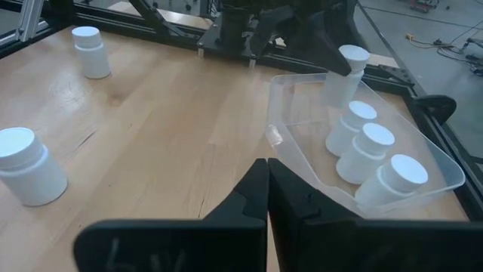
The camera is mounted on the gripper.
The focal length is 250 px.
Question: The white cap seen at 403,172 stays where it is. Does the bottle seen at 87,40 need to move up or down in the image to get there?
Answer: down

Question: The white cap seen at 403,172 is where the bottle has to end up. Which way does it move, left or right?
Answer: right

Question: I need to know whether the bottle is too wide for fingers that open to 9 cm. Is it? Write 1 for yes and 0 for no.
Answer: 0

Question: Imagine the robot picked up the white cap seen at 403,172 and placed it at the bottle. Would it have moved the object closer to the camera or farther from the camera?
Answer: farther

